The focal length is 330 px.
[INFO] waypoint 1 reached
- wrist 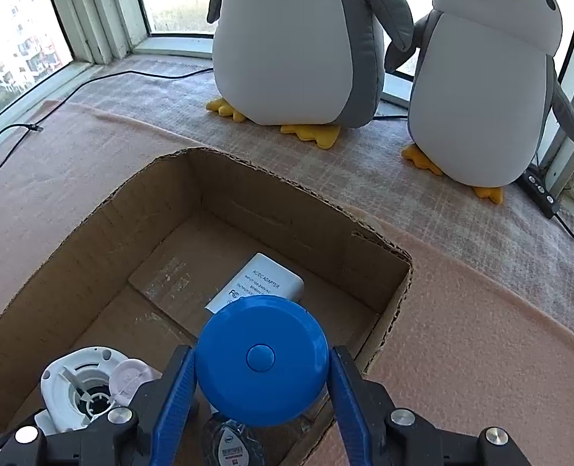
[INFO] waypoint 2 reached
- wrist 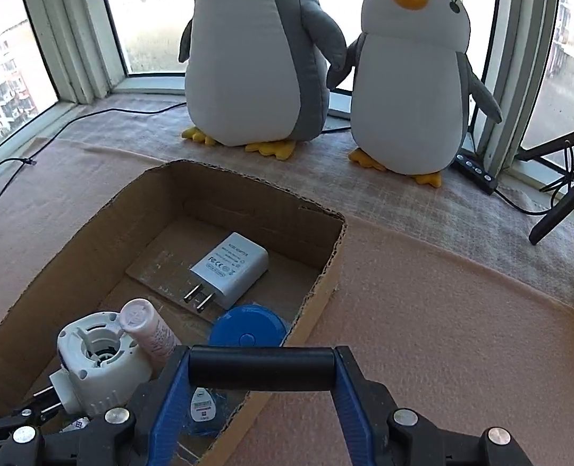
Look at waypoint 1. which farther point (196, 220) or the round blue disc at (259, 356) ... point (196, 220)
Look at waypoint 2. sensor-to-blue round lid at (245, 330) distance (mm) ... 196
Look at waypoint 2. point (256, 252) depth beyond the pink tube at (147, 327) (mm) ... 83
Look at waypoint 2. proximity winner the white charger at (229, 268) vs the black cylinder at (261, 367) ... black cylinder
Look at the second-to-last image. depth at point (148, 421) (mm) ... 66
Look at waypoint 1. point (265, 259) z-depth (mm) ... 187
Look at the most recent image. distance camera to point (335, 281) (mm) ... 219
